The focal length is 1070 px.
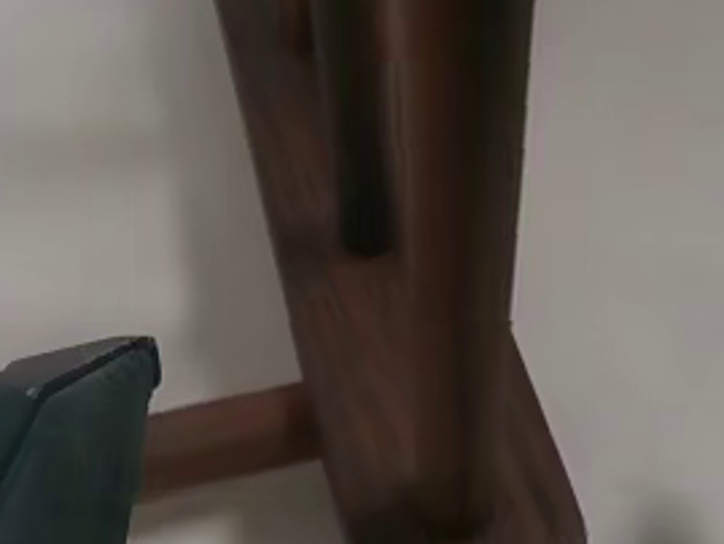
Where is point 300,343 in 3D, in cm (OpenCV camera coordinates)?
(-0.7, 0.8, 11.5)

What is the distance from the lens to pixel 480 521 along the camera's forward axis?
10.2cm

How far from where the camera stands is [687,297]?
13.7 cm

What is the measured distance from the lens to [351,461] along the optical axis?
107 mm

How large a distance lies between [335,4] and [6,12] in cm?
10.7

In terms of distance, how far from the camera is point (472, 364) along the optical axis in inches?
3.43

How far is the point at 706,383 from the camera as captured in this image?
0.423 ft

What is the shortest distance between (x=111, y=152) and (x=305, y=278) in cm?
5.5

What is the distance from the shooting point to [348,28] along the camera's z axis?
0.10 metres

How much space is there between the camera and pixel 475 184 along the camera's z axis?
7.3 centimetres

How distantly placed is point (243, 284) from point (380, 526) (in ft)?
0.17

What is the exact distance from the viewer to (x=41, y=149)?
16.2 centimetres

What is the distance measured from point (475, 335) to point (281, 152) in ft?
0.19

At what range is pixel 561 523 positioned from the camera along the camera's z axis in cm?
10.3

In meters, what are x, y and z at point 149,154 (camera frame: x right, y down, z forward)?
(-0.032, -0.017, 0.161)

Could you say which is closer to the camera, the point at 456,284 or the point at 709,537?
the point at 456,284

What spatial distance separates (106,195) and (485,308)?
8.8 centimetres

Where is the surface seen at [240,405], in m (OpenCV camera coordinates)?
(-0.013, 0.015, 0.119)
